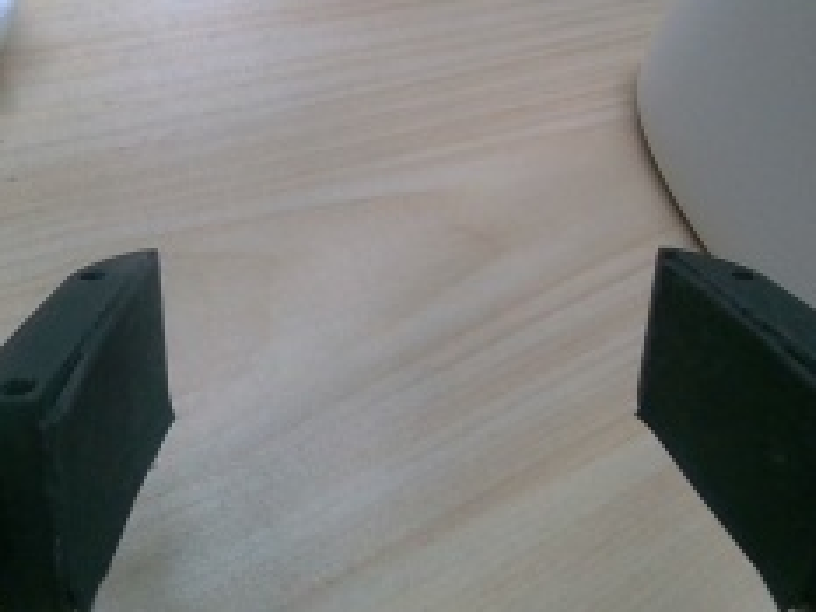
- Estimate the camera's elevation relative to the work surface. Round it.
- 14 cm.
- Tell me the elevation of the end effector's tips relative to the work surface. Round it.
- 4 cm.
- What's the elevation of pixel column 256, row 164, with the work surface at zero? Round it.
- 0 cm.
